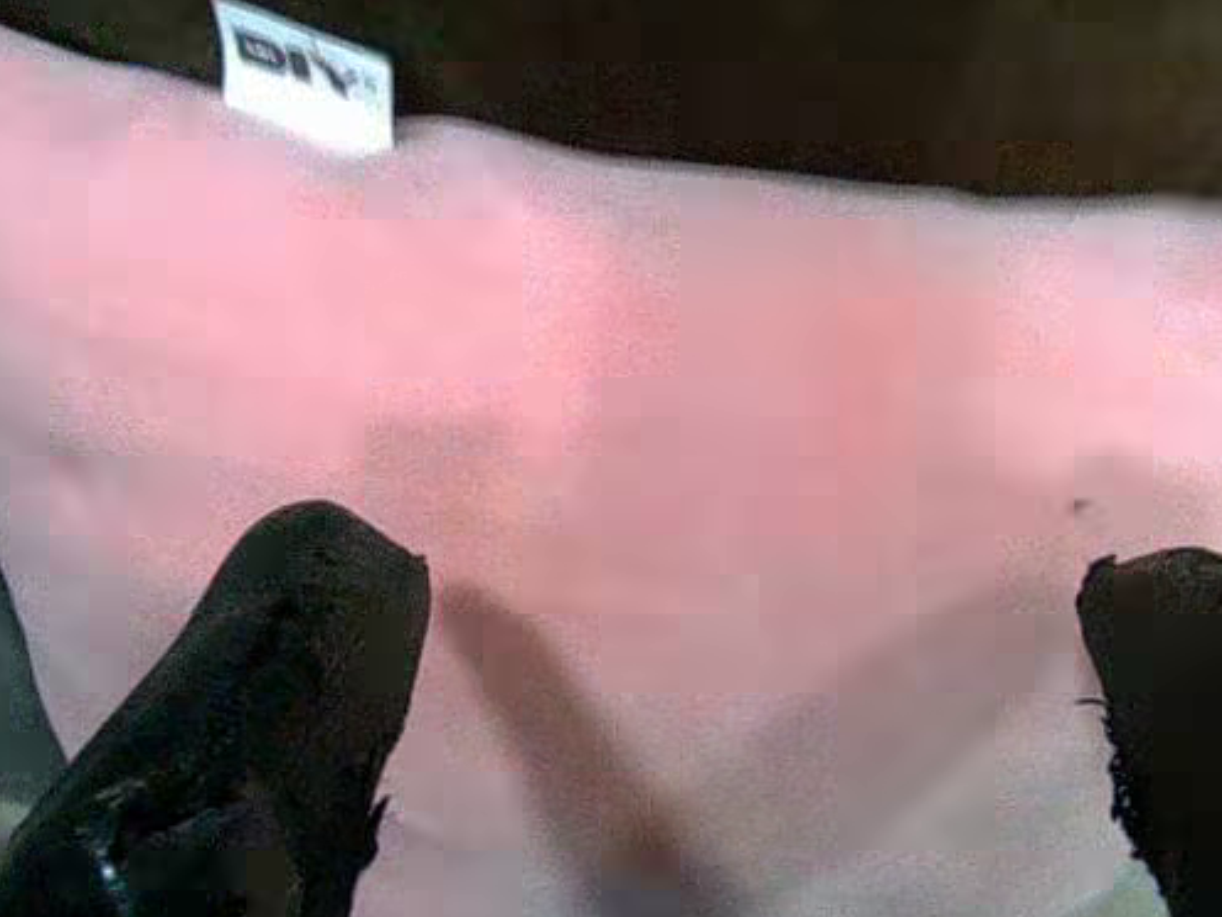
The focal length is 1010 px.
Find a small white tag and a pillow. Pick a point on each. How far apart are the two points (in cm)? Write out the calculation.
Small white tag: pixel (321, 87), depth: about 13.6 cm
Pillow: pixel (760, 464), depth: about 13.3 cm
Gap across the image: about 7.8 cm
Depth gap = 13.6 - 13.3 = 0.3 cm
Total distance = sqrt(gap across the image^2 + depth gap^2) = sqrt(7.8^2 + 0.3^2) = 7.8 cm
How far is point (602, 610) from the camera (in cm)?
14.1
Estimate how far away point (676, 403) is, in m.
0.133
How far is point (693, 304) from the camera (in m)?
0.133
